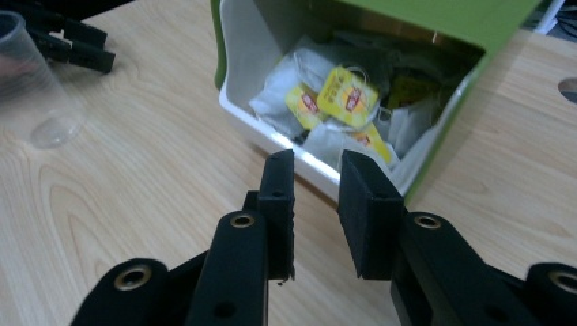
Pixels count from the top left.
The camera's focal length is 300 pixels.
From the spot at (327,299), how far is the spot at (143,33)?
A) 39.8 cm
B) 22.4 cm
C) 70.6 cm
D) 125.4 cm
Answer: A
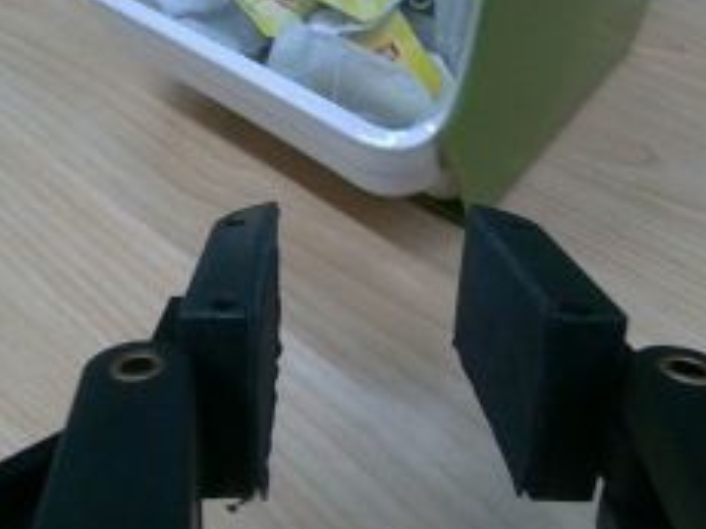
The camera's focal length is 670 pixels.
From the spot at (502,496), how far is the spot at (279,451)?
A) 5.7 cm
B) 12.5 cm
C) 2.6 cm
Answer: A
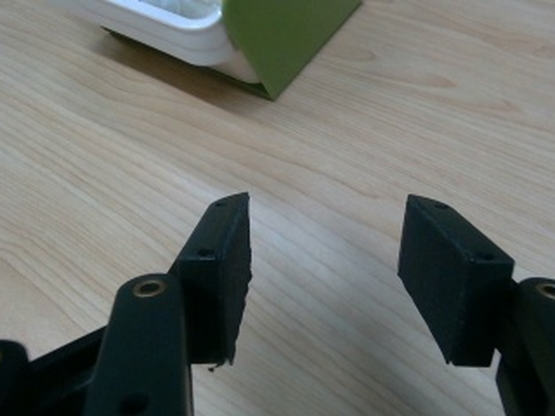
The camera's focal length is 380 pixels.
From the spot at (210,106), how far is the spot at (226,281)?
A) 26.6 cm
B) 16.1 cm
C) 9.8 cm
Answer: B
